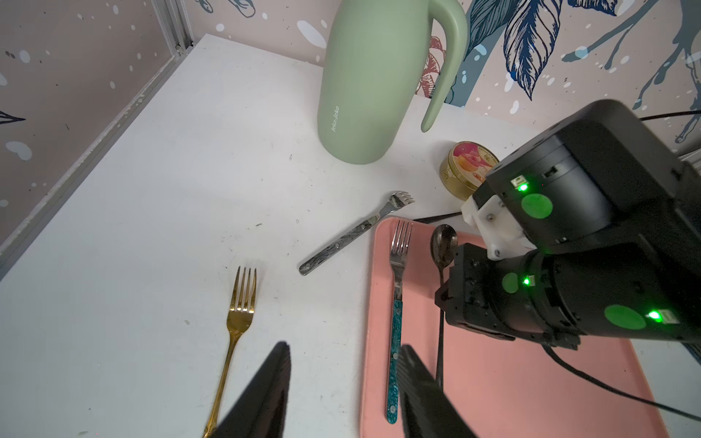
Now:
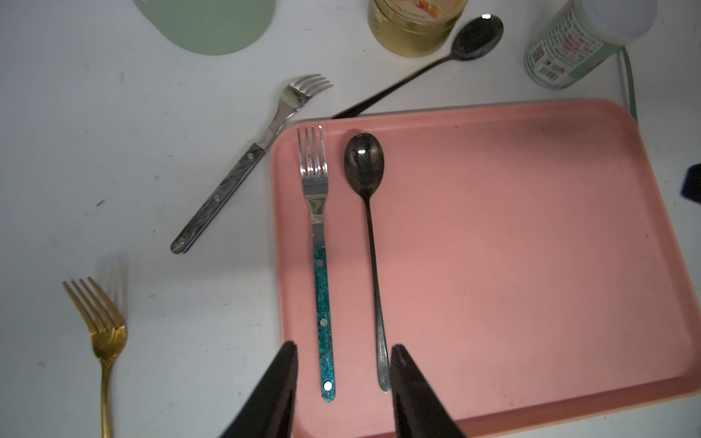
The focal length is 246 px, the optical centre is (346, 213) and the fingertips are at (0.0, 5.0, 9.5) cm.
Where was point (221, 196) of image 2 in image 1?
[340, 245]
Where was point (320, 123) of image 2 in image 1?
[409, 221]
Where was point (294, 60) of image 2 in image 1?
[393, 180]
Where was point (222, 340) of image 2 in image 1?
[317, 348]
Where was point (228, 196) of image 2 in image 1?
[343, 247]
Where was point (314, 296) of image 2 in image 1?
[389, 334]
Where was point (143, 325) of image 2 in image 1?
[264, 317]
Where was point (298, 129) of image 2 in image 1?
[396, 220]
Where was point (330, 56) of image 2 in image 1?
[414, 185]
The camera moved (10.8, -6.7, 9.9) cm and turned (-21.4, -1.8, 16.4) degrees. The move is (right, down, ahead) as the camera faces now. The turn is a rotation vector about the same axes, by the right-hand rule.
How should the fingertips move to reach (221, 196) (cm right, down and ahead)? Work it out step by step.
Match in image 1: (340, 245)
Lens distortion: small
Corrected for the turn = (340, 245) rotated by (21.4, 1.8, -16.4) degrees = (344, 152)
Shift in x = 344 - 221 = 123 px
Pixels from centre = 344 - 346 = -2 px
Depth = (focal length · move right - pixels from centre · move ahead) / shift = (246 · 10.8 - (-2) · 9.9) / 123 = (2656.8 - (-19.8)) / 123 = 2676.6 / 123 = 21.8 cm
Right of the camera = (x - centre x) · depth / focal length = (221 - 346) · 21.8 / 246 = -11.1 cm
Down from the camera = (y - centre y) · depth / focal length = (196 - 213) · 21.8 / 246 = -1.5 cm
From the fingertips = (right, down, depth) - fingertips = (-11.1, -1.5, 21.8) - (0.0, 5.0, 9.5) = (-11.1, -6.5, 12.3) cm
Between the fingers? no
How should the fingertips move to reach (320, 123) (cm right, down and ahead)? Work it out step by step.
Match in image 1: (409, 221)
Lens distortion: small
Corrected for the turn = (409, 221) rotated by (21.4, 1.8, -16.4) degrees = (408, 105)
Shift in x = 408 - 320 = 88 px
Pixels from centre = 408 - 346 = 62 px
Depth = (focal length · move right - pixels from centre · move ahead) / shift = (246 · 10.8 - 62 · 9.9) / 88 = (2656.8 - 613.8) / 88 = 2043 / 88 = 23.2 cm
Right of the camera ≈ -2.4 cm
Down from the camera ≈ -8.0 cm
From the fingertips = (right, down, depth) - fingertips = (-2.4, -8.0, 23.2) - (0.0, 5.0, 9.5) = (-2.4, -13.0, 13.7) cm
Between the fingers? no
